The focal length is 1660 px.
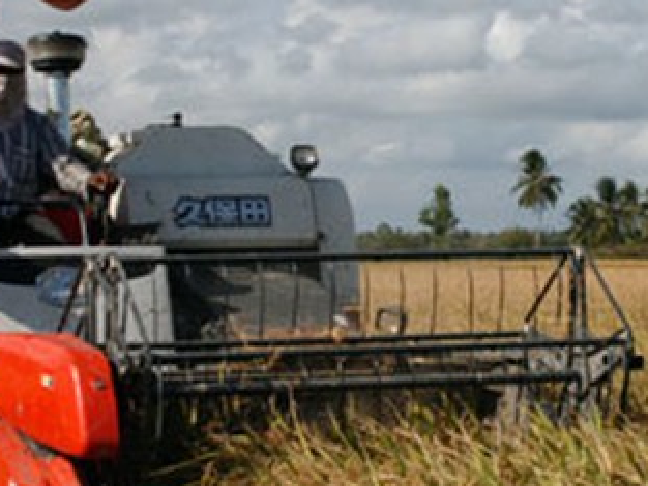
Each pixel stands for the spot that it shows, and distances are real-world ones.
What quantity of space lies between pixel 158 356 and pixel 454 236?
125ft

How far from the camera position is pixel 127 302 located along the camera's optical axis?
247 inches

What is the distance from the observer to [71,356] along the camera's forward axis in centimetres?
563

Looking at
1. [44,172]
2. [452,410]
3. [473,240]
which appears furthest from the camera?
[473,240]

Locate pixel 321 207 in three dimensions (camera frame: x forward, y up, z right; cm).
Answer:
(852, 18, -1)

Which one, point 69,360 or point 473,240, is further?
point 473,240

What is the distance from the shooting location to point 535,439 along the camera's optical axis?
19.9 feet

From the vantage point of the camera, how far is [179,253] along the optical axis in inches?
322

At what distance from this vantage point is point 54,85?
8.83 metres

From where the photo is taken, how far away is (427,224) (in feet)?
203

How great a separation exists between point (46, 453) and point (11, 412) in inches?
8.4

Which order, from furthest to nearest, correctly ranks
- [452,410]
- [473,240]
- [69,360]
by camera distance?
[473,240] > [452,410] > [69,360]

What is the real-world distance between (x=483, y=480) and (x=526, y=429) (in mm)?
1276

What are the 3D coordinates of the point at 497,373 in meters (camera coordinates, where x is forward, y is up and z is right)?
(6.78, -0.53, 0.71)

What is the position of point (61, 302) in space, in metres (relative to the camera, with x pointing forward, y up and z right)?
(7.27, -0.26, -1.14)

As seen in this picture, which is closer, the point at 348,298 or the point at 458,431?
the point at 458,431

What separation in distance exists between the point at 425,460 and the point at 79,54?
3906mm

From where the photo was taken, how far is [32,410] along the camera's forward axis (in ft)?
19.0

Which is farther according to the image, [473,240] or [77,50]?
[473,240]

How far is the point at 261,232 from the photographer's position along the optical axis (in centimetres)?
834

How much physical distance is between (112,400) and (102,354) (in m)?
0.25

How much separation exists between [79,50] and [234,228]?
4.51 feet

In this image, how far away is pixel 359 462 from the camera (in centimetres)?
592
